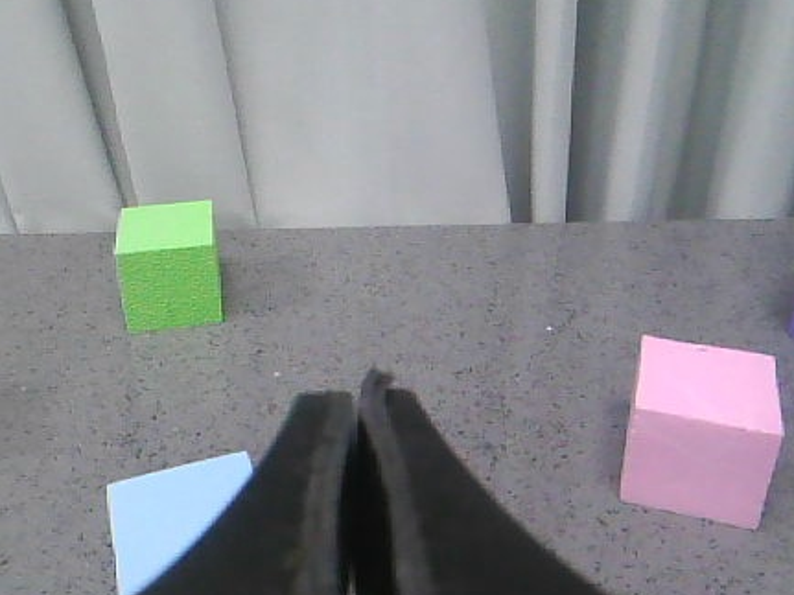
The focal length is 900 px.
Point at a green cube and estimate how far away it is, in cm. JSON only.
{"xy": [164, 244], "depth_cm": 56.0}
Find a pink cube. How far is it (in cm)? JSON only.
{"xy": [706, 411], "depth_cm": 41.2}
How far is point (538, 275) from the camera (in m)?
0.631
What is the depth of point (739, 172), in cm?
69.0
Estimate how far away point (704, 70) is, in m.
0.684
